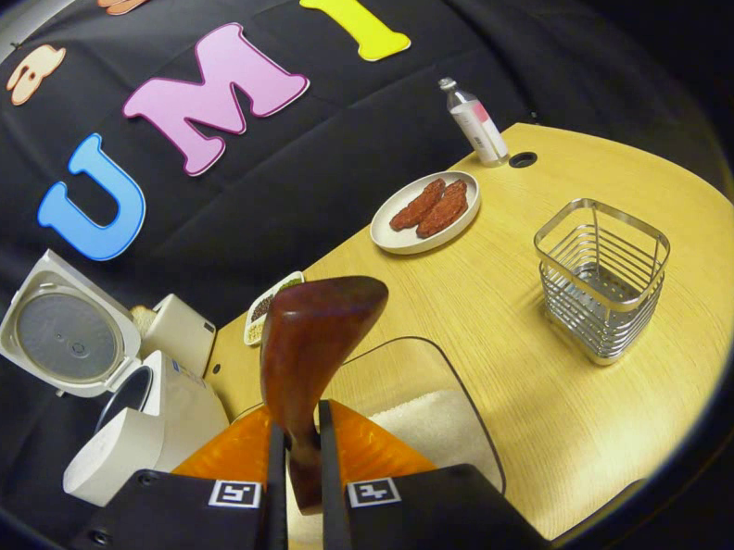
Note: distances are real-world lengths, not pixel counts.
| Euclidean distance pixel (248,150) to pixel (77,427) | 47 inches |
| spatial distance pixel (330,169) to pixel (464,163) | 12 inches |
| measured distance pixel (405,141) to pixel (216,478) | 28 inches |
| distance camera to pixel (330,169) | 25 inches |
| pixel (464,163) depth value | 22 inches |
